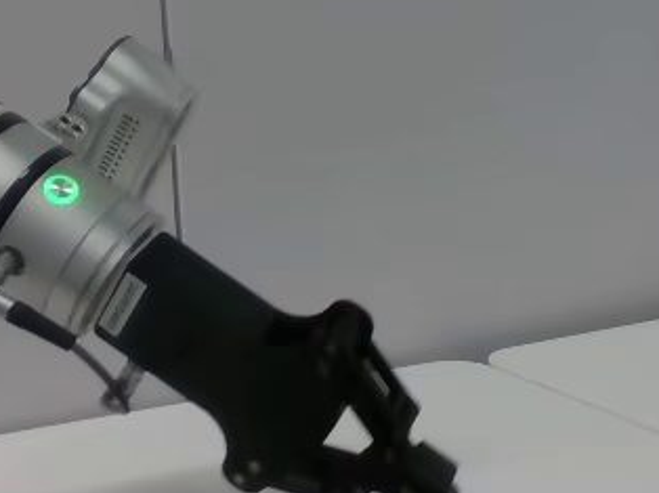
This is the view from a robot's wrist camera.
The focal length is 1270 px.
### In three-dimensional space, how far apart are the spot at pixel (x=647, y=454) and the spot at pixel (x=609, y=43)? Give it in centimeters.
38 centimeters.

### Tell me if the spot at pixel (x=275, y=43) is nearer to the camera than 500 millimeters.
Nope.

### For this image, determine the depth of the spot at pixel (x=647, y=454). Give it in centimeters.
70 centimeters.

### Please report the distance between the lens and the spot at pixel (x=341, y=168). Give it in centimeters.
88 centimeters.

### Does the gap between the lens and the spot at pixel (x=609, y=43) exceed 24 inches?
Yep.

